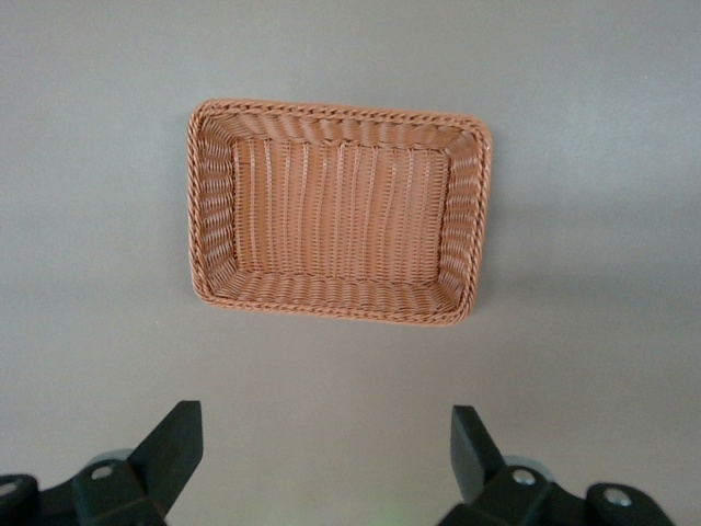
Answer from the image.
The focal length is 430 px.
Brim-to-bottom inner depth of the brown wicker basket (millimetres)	60 millimeters
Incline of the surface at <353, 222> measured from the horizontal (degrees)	0 degrees
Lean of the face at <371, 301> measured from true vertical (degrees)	21 degrees
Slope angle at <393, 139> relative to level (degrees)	63 degrees
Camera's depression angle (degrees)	78 degrees
